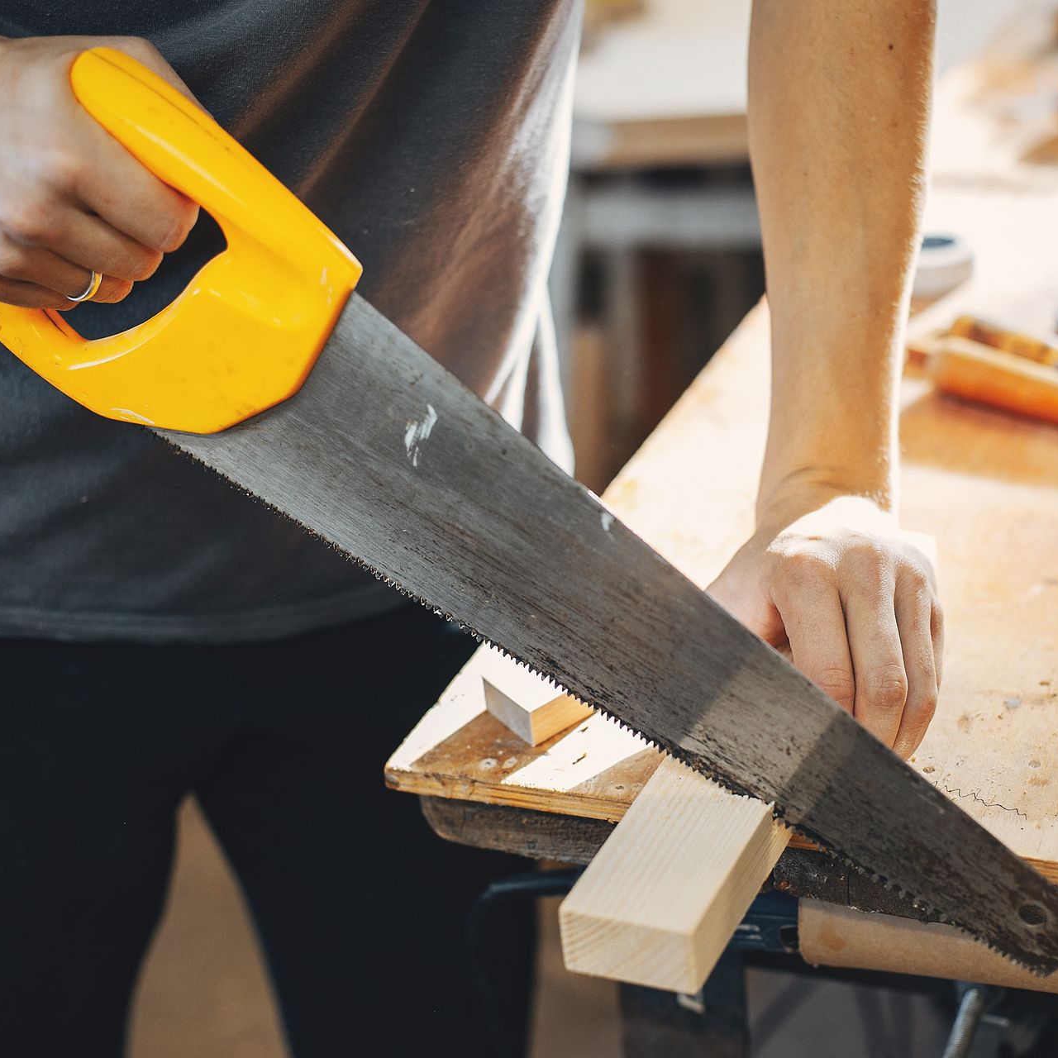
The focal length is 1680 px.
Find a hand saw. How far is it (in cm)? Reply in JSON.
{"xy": [486, 516], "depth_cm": 62.1}
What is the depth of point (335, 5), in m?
0.68
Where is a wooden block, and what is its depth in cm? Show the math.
Pixel: (674, 878)
Endpoints: (598, 973), (934, 538)
Size in pixels = √((934 − 598)² + (973 − 538)²) = 550 px
True size ≈ 19.0 cm
Distance = focal length × true size ÷ size in pixels = 1680 × 19.0 ÷ 550 = 58.0 cm
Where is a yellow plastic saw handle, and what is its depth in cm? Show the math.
Pixel: (220, 305)
Endpoints: (175, 89), (203, 431)
Size in pixels = √((203 − 175)² + (431 − 89)²) = 343 px
True size ≈ 11.9 cm
Distance = focal length × true size ÷ size in pixels = 1680 × 11.9 ÷ 343 = 58.3 cm
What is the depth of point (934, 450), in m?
0.91
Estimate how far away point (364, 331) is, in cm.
59.5
